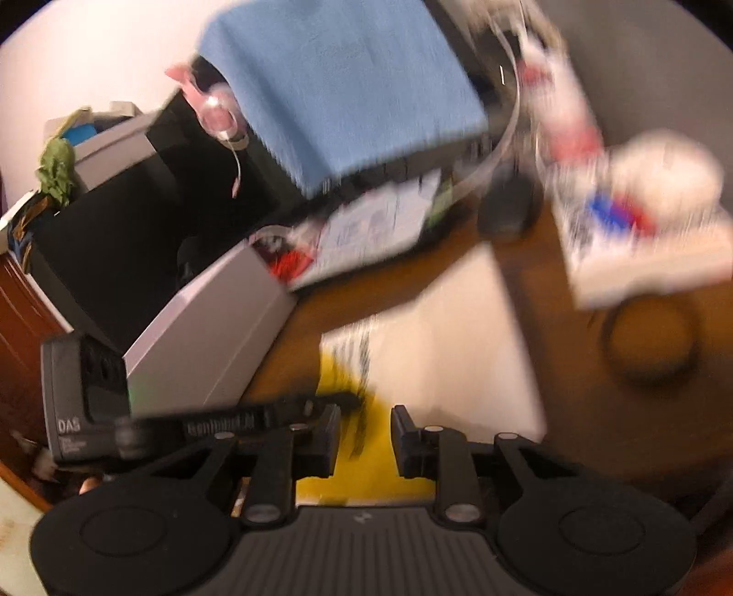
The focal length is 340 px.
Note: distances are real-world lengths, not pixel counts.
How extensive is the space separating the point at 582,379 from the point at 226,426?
0.602 feet

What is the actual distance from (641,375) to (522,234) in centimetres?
18.7

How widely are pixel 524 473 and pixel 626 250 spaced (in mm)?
173

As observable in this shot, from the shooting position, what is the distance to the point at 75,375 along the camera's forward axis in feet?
0.431

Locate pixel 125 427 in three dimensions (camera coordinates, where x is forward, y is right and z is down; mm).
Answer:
(126, -112, 44)

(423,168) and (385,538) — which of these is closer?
(385,538)

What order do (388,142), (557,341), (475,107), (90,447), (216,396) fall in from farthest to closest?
(388,142) > (475,107) > (216,396) > (557,341) > (90,447)

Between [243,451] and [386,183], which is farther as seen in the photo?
[386,183]

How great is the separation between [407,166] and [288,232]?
0.261 metres

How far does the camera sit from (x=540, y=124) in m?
0.304

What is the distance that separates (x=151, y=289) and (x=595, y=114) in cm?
82.3

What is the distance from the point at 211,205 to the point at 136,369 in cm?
47.4

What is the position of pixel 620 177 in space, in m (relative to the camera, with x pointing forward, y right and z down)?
(0.168, 0.178, -0.108)

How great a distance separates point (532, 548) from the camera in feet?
0.139

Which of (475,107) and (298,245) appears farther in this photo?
(298,245)

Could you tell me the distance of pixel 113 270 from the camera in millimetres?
502

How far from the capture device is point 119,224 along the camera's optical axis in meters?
0.517

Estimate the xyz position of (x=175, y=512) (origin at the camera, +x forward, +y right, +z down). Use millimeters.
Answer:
(49, -35, 33)

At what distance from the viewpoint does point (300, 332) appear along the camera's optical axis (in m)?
0.398

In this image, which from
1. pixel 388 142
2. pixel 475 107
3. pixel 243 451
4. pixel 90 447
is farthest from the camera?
pixel 388 142

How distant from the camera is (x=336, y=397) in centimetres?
20.7

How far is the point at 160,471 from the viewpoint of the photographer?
0.064m

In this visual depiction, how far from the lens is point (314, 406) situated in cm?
19.2
